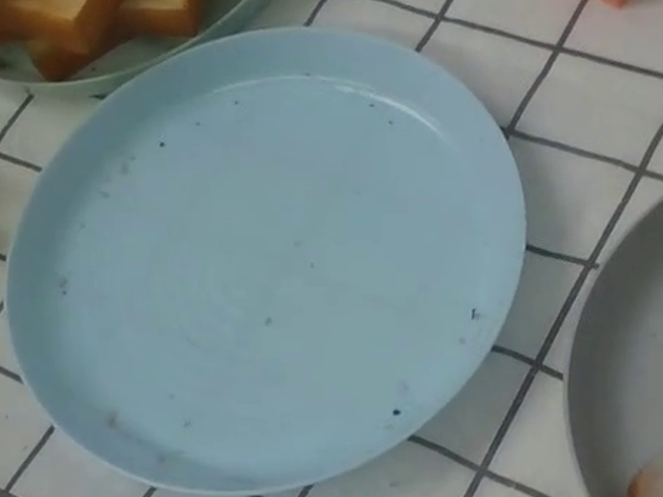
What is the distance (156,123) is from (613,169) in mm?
174

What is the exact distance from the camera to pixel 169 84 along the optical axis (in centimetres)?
50.6

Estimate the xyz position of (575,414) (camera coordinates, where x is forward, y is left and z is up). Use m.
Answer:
(0.398, -0.073, -0.051)

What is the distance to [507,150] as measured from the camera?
450 mm

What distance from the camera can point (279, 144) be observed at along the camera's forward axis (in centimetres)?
49.5

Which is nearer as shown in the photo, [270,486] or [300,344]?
[270,486]

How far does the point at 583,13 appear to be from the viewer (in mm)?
496

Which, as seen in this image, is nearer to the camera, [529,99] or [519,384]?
[519,384]

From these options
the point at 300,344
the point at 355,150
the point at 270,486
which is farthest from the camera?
the point at 355,150

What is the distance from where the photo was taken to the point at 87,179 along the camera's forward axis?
0.50 m

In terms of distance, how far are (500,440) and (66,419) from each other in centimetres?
14.8

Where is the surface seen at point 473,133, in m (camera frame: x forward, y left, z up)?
(0.464, -0.049, 0.040)

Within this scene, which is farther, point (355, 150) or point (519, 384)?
point (355, 150)

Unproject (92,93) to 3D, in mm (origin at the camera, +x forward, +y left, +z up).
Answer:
(522, 97, 63)

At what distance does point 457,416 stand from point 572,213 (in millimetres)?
83

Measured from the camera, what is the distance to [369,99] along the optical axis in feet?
1.62

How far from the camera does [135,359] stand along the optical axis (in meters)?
0.46

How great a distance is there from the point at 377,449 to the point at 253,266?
9.2 centimetres

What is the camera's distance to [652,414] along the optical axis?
40.7cm

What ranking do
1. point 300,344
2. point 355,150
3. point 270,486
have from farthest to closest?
point 355,150
point 300,344
point 270,486

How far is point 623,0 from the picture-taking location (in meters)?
0.49

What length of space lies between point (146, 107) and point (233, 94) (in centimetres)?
3.4

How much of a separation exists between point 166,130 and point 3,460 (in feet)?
0.47
